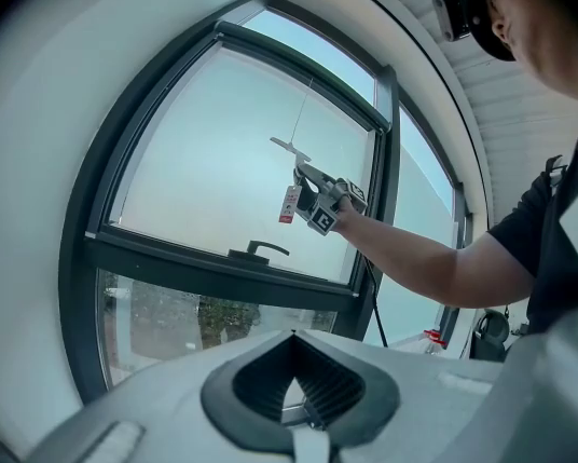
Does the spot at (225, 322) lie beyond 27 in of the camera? nope
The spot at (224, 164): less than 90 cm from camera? yep
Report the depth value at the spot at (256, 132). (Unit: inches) 18.9 in
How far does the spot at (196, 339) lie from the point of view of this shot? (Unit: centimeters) 41.1 cm
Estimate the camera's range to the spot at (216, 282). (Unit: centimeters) 36.8 cm
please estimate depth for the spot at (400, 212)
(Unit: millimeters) 793 mm
